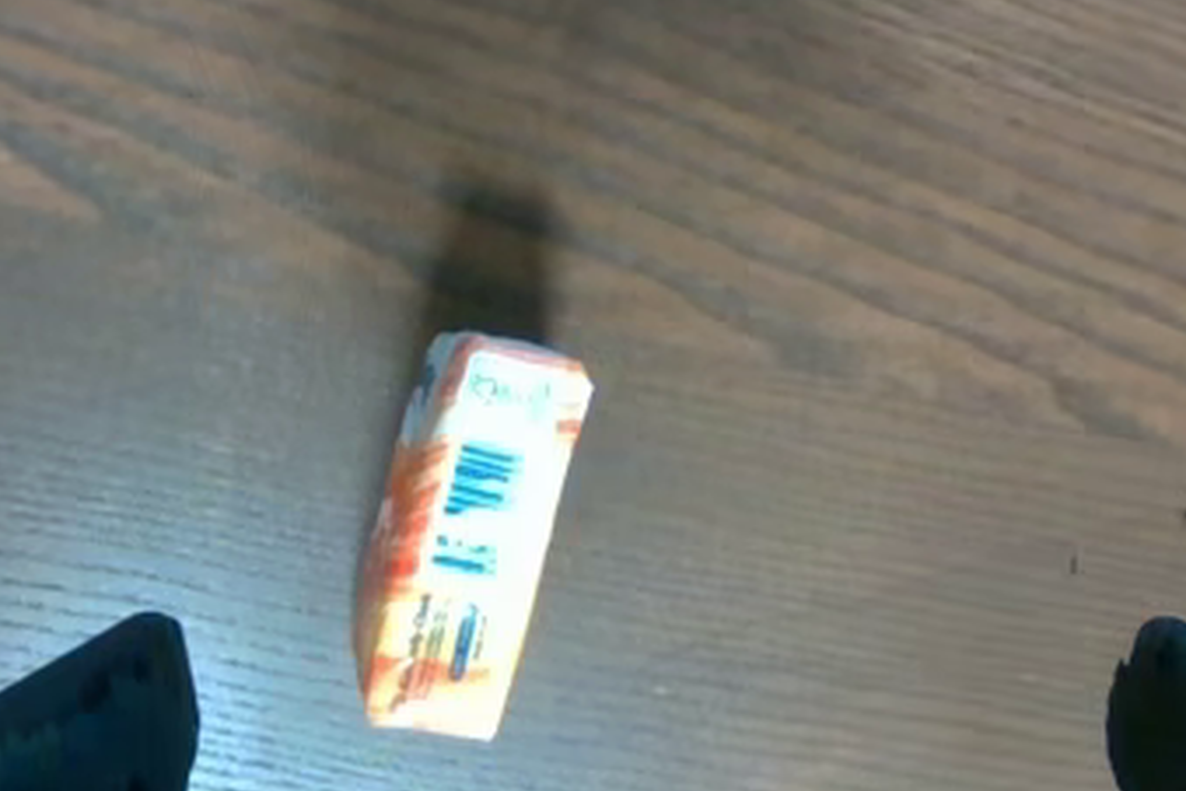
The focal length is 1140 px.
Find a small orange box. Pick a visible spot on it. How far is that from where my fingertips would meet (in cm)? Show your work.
Where the fingertips would meet: pixel (635, 684), depth ≈ 9.5 cm
Small orange box: pixel (502, 400), depth ≈ 21.7 cm
Forward = object depth - fingertip depth = 21.7 - 9.5 = 12.2 cm
Right of the fingertips ≈ -2.7 cm
Down from the fingertips ≈ -1.1 cm
Distance = sqrt(forward^2 + right^2 + down^2) = sqrt(12.2^2 + (-2.7)^2 + (-1.1)^2) = 12.5 cm
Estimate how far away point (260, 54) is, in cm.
26.0
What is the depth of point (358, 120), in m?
0.26
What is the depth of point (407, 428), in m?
0.25
